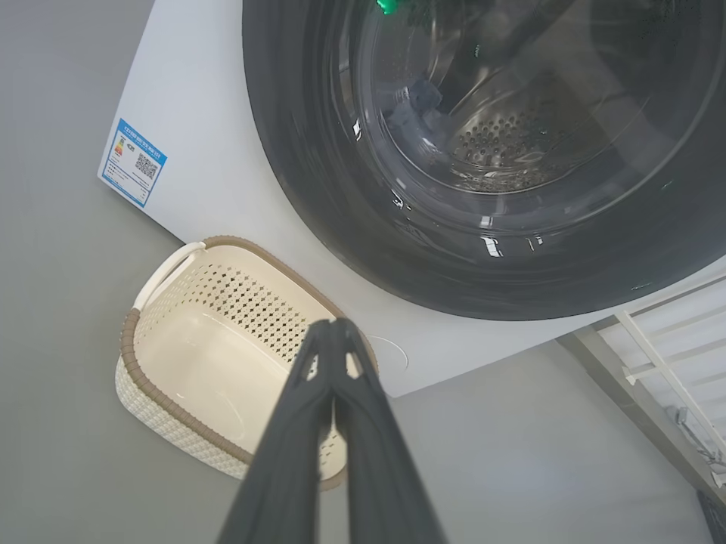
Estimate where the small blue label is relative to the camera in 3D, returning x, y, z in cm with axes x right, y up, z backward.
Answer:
(-24.7, 12.7, -44.0)
